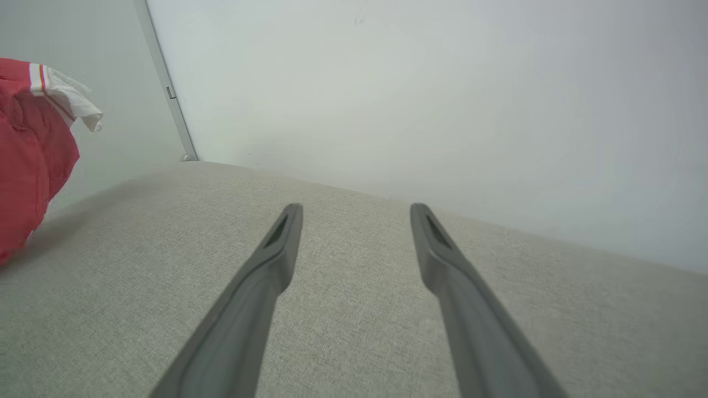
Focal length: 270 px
In three-dimensional space, how far apart are the grey vertical strip @ (166, 88) and the spot at pixel (124, 218), in mm? Reply in plain English.
A string stretched from the grey vertical strip @ (166, 88) to the spot at pixel (124, 218) would measure 626mm.
From where the camera is, is the spot at pixel (319, 177) the more distant one compared to the grey vertical strip @ (166, 88)?
No.
How distant is the spot at pixel (65, 314) from the spot at pixel (607, 196), in mm? Reply in plain English.
The actual distance between the spot at pixel (607, 196) and the spot at pixel (65, 314) is close to 725mm.
